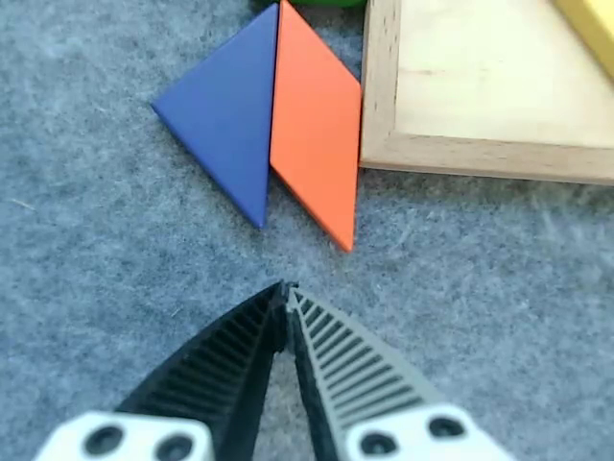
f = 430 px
- So how far away from us is the grey carpet at (500, 288) in this picture (cm)? Tell me briefly.
- The grey carpet at (500, 288) sits about 13.3 centimetres away.
- Tell me the distance from the viewpoint to the square wooden tray at (451, 155). Use cm. Tell me briefly.
- About 12.5 centimetres.
- how about the spot at (193, 240), is it farther than 30 centimetres from the camera
- No
- Distance of the blue triangle at (230, 116) from the lens (cm)? Tell me briefly.
- Roughly 12.0 centimetres from the viewpoint.
